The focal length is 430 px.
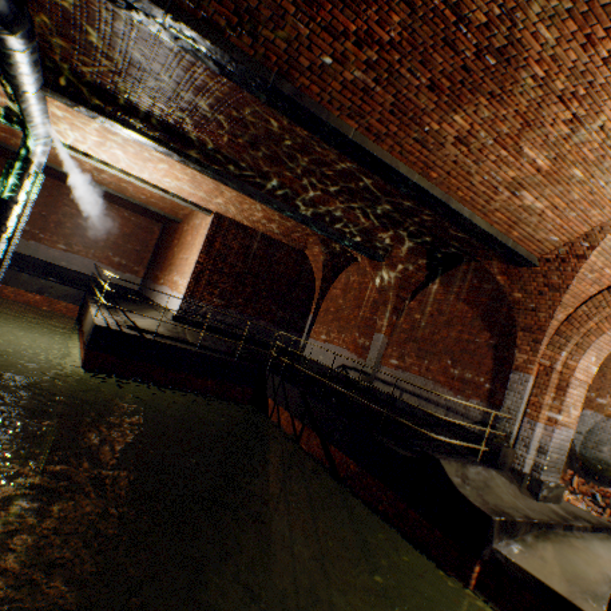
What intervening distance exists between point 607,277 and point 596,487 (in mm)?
6809

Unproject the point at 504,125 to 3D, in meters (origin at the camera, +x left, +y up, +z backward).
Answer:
(-2.43, 2.19, -4.99)

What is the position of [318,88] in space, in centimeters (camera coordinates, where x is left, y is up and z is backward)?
(-19, 267, -533)

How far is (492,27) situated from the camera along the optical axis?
377 cm

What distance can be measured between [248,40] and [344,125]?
5.04 ft

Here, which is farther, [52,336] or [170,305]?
[52,336]

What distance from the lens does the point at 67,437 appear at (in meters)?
11.8

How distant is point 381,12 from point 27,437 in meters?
15.9

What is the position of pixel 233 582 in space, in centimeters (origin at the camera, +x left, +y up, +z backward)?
(168, -666, -1043)

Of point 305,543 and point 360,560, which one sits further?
point 305,543

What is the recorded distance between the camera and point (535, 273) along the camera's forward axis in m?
8.19

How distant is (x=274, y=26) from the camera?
183 inches

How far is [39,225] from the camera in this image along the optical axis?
21550mm

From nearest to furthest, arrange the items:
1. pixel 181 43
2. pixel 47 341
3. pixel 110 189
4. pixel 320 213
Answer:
pixel 181 43 → pixel 320 213 → pixel 110 189 → pixel 47 341

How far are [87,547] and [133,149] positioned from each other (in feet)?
33.5

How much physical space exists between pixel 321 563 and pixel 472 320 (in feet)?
21.4

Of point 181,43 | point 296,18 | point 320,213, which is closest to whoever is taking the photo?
point 296,18

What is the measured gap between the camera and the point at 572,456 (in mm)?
11701

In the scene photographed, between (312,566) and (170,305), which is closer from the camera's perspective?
(312,566)

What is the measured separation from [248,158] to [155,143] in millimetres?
1957

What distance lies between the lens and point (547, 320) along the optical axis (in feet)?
27.0

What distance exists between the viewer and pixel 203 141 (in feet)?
29.9

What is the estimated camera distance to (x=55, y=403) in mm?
15048
